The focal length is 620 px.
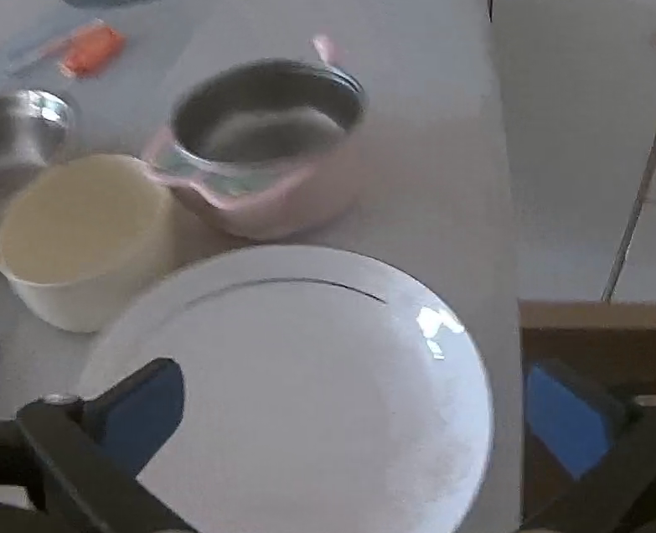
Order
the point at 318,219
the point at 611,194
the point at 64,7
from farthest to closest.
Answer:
1. the point at 611,194
2. the point at 64,7
3. the point at 318,219

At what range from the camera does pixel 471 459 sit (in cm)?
27.2

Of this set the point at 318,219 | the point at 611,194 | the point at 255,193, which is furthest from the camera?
the point at 611,194

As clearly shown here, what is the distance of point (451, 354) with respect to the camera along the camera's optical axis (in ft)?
0.997

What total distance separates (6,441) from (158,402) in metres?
0.041

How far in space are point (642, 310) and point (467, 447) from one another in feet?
3.498

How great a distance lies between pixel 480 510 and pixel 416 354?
0.299 ft

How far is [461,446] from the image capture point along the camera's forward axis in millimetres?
281

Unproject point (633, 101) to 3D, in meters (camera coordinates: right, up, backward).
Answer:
(0.454, 0.240, -0.825)

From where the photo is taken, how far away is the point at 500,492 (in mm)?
277

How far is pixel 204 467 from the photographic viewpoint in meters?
0.300

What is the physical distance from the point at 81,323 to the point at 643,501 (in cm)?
33.5

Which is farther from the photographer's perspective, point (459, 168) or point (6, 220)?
point (459, 168)

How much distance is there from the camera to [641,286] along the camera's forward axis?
1.125 metres

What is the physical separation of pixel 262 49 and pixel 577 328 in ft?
3.026

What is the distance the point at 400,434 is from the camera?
0.304m

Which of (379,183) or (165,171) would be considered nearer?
(165,171)

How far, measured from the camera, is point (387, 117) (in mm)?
491

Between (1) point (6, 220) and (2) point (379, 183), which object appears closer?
(1) point (6, 220)

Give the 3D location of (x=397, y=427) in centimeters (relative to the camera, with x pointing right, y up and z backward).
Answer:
(3.4, -8.2, -30.7)

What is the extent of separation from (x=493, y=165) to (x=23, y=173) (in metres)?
0.380

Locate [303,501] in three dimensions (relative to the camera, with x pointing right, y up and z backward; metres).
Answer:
(-0.012, -0.112, -0.284)

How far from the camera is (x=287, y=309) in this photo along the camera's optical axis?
0.362m
